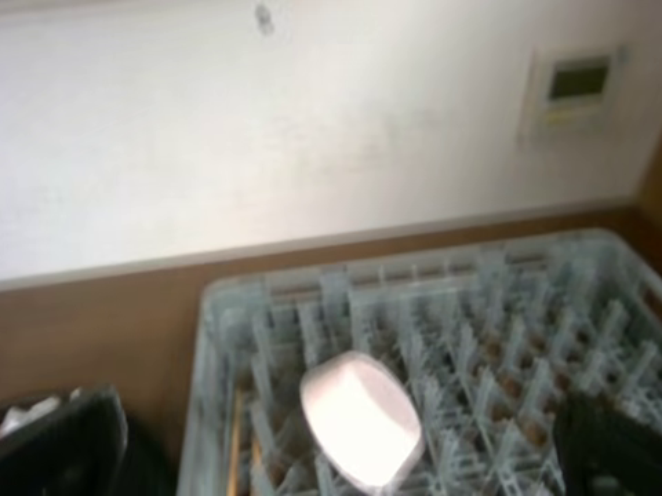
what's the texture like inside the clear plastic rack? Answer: it's spiky, with rows of upright prongs.
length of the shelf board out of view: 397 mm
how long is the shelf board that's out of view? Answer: the shelf board is 397 mm long.
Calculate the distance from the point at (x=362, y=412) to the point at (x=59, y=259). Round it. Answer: 58 centimeters
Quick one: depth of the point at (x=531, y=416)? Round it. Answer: 47 centimeters
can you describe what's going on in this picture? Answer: a clear plastic dish rack with rows of upright prongs sits on a brown wooden surface against a white wall, with a pale rounded item resting in it. there's a small panel with a dark screen on the wall, and dark gripper parts show at the bottom corners. the whole shot is pretty blurry.
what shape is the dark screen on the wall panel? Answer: it's a rectangle.
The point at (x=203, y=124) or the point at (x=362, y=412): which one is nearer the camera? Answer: the point at (x=362, y=412)
